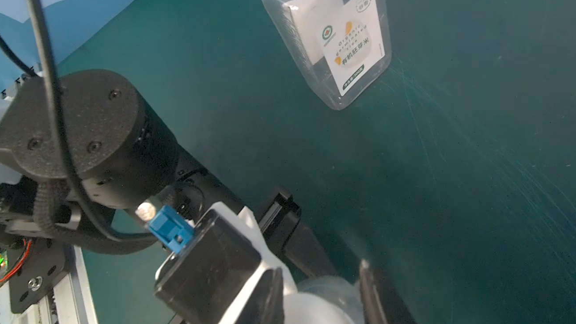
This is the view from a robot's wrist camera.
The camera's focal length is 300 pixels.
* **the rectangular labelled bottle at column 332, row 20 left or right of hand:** right
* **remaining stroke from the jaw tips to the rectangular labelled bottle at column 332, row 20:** 18 centimeters
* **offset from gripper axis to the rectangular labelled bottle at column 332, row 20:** 1 centimeter right, then 5 centimeters up
